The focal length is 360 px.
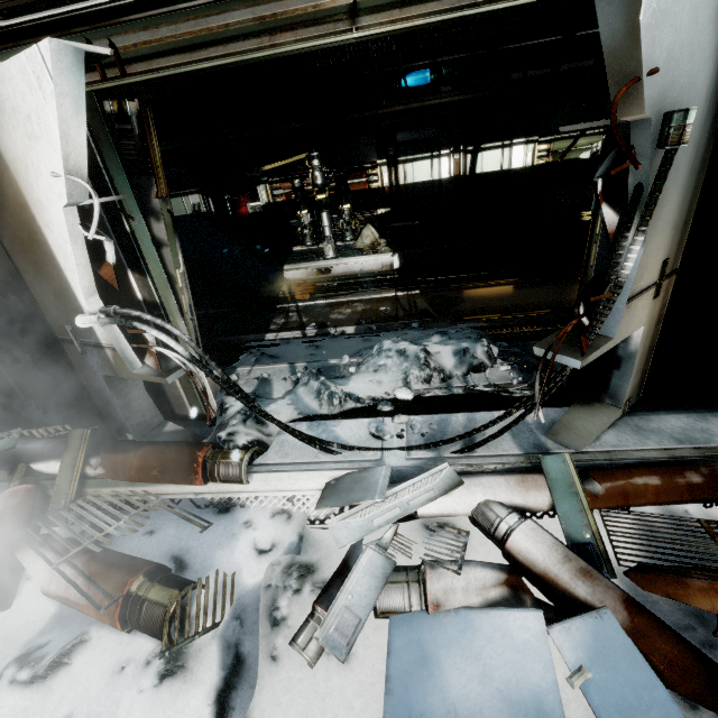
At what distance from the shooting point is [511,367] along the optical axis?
366 centimetres

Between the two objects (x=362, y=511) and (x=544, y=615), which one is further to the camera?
(x=362, y=511)

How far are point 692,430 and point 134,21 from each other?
5051 millimetres

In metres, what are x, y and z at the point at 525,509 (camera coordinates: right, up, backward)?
(1.10, -1.00, -2.38)

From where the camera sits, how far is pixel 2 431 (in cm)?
377

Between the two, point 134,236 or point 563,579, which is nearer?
point 563,579

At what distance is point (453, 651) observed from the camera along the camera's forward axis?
5.81 ft

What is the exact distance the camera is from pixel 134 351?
9.82 ft

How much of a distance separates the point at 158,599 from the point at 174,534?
0.71 metres

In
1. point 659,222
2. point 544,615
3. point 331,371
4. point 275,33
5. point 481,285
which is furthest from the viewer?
point 481,285

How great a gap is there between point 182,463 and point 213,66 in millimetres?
2795

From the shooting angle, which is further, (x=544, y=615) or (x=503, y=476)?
(x=503, y=476)

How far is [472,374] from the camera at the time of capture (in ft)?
12.1

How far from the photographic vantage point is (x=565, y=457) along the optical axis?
241 cm

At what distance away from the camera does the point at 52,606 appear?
2332 millimetres

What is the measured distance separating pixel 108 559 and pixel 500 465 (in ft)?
8.95

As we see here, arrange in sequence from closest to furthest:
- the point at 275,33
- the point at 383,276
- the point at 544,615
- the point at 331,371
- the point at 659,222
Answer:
the point at 544,615
the point at 659,222
the point at 275,33
the point at 331,371
the point at 383,276

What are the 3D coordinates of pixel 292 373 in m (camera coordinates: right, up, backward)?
(-0.79, -0.16, -4.22)

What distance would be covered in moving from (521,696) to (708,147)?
307 centimetres

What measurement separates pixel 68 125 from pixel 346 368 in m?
2.97

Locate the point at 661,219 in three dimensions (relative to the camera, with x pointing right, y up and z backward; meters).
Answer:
(1.72, 0.80, -2.05)

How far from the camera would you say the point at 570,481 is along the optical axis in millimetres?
2336

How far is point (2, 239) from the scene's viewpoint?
2572 mm
